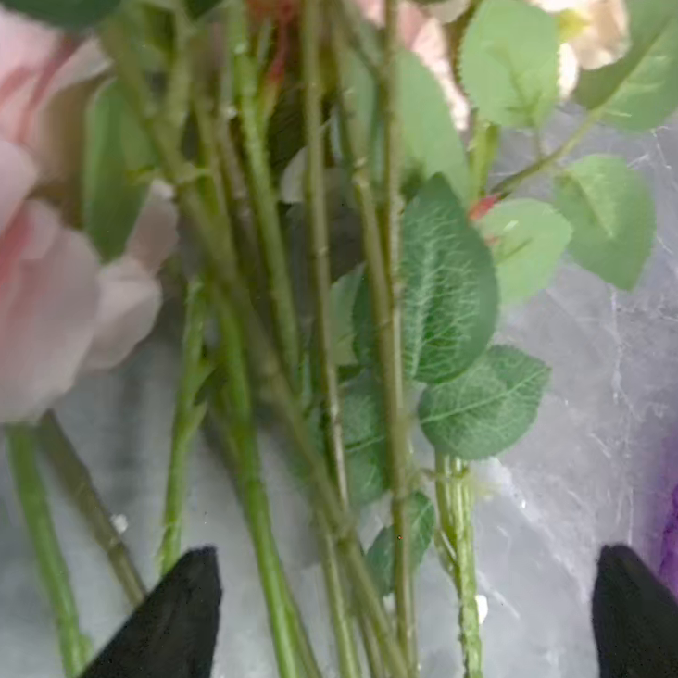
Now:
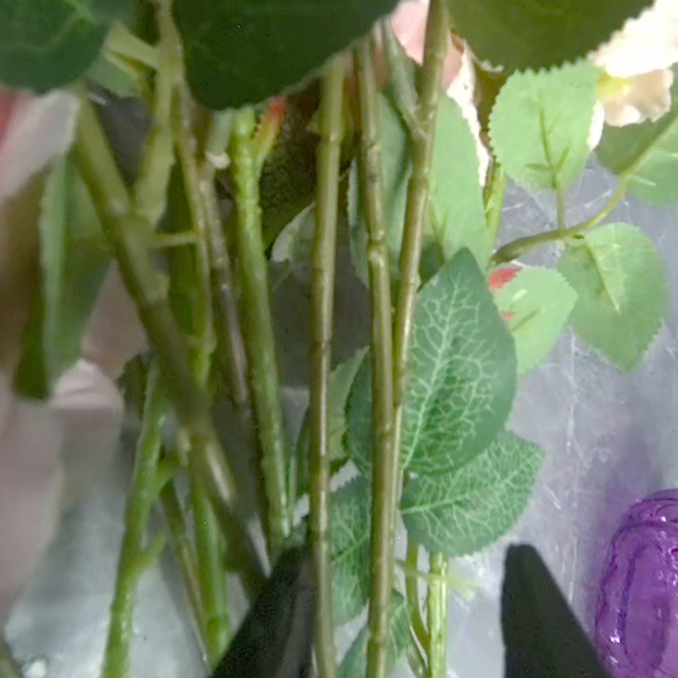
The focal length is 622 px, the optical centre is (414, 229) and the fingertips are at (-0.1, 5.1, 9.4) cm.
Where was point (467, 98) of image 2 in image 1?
[436, 55]
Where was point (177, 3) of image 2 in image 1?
out of view
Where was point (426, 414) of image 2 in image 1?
[423, 322]
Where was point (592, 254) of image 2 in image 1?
[578, 185]
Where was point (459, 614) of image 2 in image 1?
[493, 530]
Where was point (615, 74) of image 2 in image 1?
[560, 12]
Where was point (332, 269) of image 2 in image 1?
[323, 193]
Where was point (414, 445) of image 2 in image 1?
[417, 351]
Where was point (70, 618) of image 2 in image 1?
[141, 486]
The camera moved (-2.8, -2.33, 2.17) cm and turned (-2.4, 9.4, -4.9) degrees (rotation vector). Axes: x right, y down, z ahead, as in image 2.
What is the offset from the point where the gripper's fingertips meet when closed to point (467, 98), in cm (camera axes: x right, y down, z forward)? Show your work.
Match in image 1: (436, 55)
Lens distortion: small
Without the rotation = (436, 55) rotated by (2.4, -9.4, 4.9) degrees = (350, 24)
Disparity in x = 350 − 467 = -117 px
Pixels from centre = 350 − 414 = -64 px
Depth = (focal length × move right − pixels from centre × move ahead) ÷ disparity = (622 × (-2.8) − (-64) × 2.17) ÷ (-117) = (-1741.6 − (-138.88)) ÷ (-117) = -1602.72 ÷ (-117) = 13.7 cm
Right of the camera ≈ 1.2 cm
Down from the camera ≈ -2.7 cm
Offset = (right, down, depth) − fingertips = (1.2, -2.7, 13.7) − (-0.1, 5.1, 9.4) = (1.3, -7.8, 4.3) cm
If I closed now, would that point be between the fingertips? no
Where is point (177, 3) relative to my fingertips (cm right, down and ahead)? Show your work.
Match in image 1: out of view, so can't triangulate
Depth by eye ≈ 7.9 cm
Right of the camera ≈ -3.0 cm
Down from the camera ≈ -2.7 cm
Offset = (right, down, depth) − fingertips = (-3.0, -2.7, 7.9) − (-0.1, 5.1, 9.4) = (-2.9, -7.8, -1.5) cm
If I closed now, would that point be between the fingertips? no
